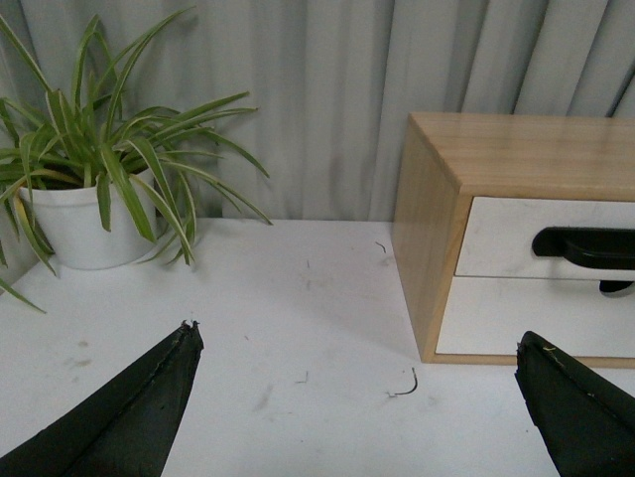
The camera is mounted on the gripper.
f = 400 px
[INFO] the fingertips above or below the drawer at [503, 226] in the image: below
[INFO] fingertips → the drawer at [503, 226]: 28.2 cm
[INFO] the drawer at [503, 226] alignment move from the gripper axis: 15.1 cm right / 8.6 cm down
